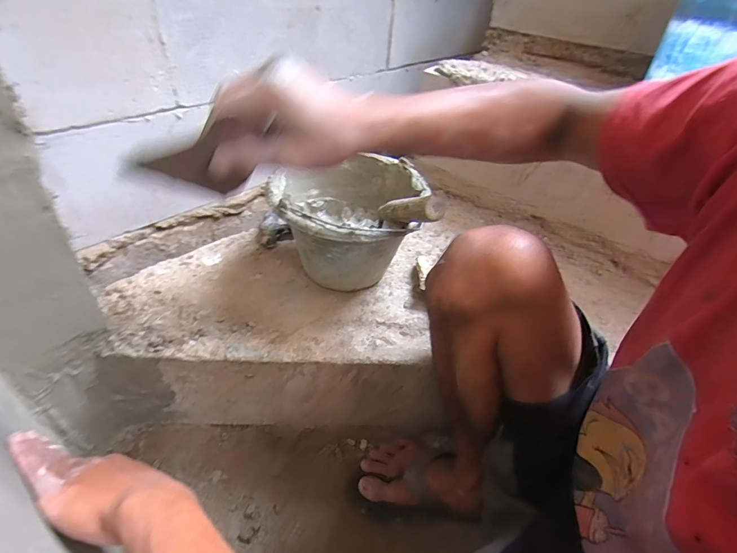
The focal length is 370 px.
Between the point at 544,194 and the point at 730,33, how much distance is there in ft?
1.079

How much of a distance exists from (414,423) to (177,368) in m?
0.398

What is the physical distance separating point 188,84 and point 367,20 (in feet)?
1.568

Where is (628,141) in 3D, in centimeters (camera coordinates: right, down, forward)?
(21.9, -11.4, 31.1)

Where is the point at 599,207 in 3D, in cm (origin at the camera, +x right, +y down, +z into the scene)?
(44.1, -13.2, 70.4)

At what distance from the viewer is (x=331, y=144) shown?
30.9 centimetres

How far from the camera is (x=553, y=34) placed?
0.824 metres

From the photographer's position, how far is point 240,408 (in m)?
0.622

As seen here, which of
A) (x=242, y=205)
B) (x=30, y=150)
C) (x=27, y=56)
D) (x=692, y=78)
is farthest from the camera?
(x=242, y=205)

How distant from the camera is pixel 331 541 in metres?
0.562

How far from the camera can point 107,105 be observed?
57.3 cm

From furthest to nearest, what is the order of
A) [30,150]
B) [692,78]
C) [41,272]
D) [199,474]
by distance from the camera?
[199,474]
[41,272]
[30,150]
[692,78]

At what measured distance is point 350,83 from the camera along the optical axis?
37.07 inches

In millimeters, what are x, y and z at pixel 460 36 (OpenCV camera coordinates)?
(288, -750, 1158)

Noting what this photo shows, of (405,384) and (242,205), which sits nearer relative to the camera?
(405,384)

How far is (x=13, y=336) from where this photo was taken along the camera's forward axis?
0.415 metres

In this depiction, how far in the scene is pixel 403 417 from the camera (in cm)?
65.0

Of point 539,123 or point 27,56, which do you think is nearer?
point 539,123

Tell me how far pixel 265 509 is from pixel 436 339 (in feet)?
1.348

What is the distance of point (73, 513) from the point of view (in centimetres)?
30.2

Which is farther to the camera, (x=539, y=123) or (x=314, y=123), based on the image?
(x=539, y=123)

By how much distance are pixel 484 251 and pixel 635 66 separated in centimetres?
73.8

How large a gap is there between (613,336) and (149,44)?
34.93 inches
